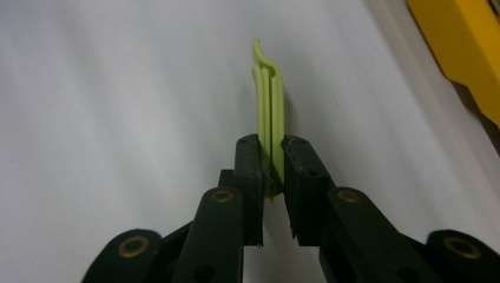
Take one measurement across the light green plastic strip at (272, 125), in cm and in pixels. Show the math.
Physical span ≈ 4.7 cm
Endpoints: (265, 57), (279, 193)
Span in pixels = √((279 − 265)² + (193 − 57)²) = 137 px
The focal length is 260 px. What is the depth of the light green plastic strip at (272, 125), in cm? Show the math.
Depth = focal length × physical span / span in pixels = 260 × 4.7 / 137 = 8.9 cm
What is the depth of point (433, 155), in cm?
13.7
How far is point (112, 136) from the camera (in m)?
0.120
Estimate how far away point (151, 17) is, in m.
0.131
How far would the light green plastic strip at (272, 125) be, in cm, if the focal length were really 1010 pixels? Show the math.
Depth = focal length × physical span / span in pixels = 1010 × 4.7 / 137 = 34.6 cm
